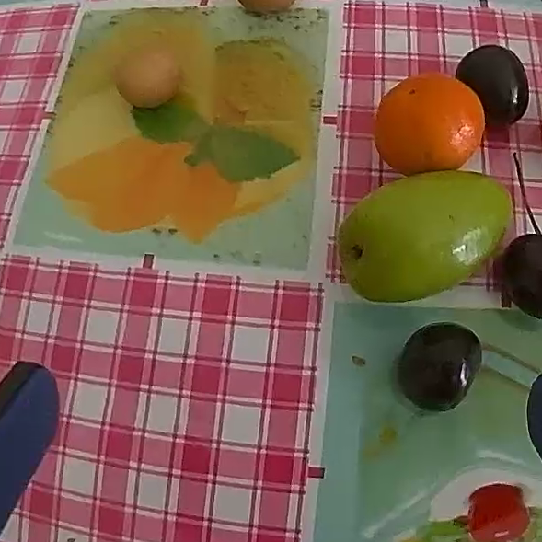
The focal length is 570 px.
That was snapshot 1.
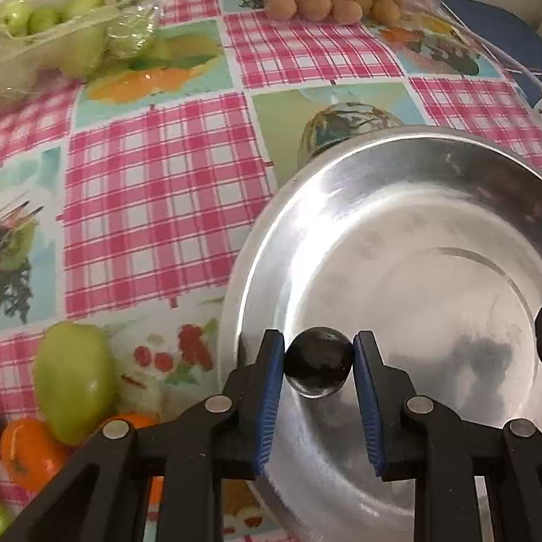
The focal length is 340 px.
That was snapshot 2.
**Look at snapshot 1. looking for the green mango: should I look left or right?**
Right.

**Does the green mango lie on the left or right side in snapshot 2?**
Left.

